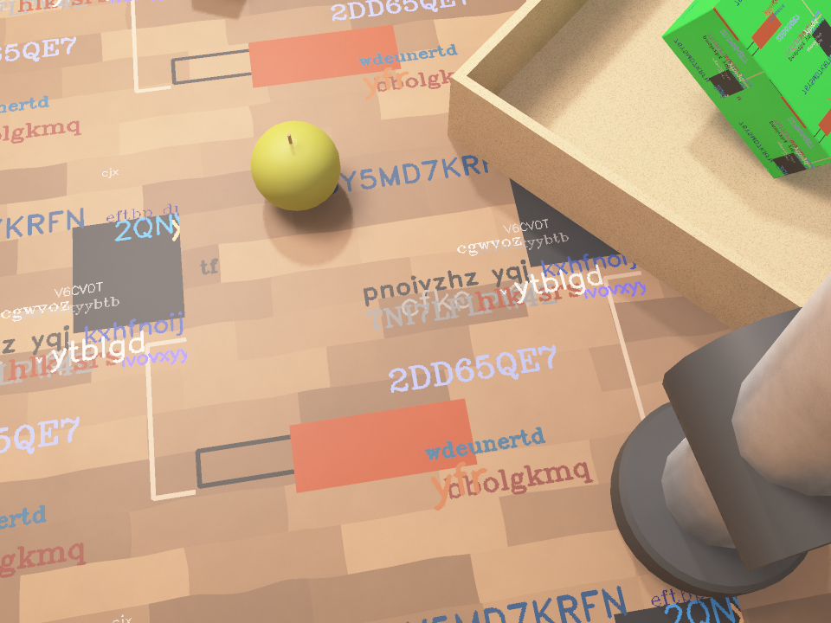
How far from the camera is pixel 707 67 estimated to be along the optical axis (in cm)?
66.5

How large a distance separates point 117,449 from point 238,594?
135mm

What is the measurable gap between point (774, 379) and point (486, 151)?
383mm

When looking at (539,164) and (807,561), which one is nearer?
(807,561)

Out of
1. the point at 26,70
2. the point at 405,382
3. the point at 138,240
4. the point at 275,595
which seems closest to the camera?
the point at 275,595

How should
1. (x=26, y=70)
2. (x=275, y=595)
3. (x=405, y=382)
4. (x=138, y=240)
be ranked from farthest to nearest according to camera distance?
(x=26, y=70) → (x=138, y=240) → (x=405, y=382) → (x=275, y=595)

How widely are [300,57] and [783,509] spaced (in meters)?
0.538

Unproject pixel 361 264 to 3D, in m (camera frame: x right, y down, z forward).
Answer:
(-0.042, -0.036, 0.678)

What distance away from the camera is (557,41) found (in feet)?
2.499

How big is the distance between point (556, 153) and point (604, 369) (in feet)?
0.532

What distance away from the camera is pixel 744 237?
68.5 cm

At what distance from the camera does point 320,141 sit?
655 mm

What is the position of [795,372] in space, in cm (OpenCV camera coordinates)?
(14.7, 2.4, 34.0)

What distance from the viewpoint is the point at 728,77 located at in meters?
0.658

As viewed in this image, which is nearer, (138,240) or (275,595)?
(275,595)

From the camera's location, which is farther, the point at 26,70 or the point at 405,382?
the point at 26,70

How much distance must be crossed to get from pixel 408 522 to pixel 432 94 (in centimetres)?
35.8

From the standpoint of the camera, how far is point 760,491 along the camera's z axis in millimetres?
426

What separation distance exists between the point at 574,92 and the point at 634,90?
2.02 inches

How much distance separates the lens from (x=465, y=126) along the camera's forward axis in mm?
697

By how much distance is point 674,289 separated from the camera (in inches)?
26.32

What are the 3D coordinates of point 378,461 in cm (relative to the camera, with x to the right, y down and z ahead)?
(-2.6, 10.5, 61.6)

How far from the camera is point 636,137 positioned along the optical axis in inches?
28.43
